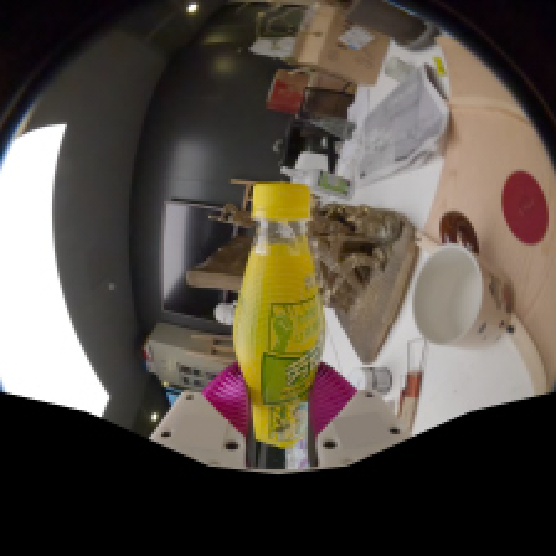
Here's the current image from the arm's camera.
Judging by eye, point (242,207) is 2.24 meters from the camera.
The z-distance from the camera to point (132,353) is 2.83 meters.
The scene depth at point (135,430) is 2.56 meters.
The distance between the camera and point (284,294) comes out to 0.10 meters.
Looking through the camera, point (336,299) is about 0.45 meters away.
Of point (150,214) and point (390,167), nearest the camera position is point (390,167).
The actual distance between point (242,207) and point (336,299) is close to 2.02 meters.
Point (284,294) lies at a distance from point (132,353) of about 3.86 meters.
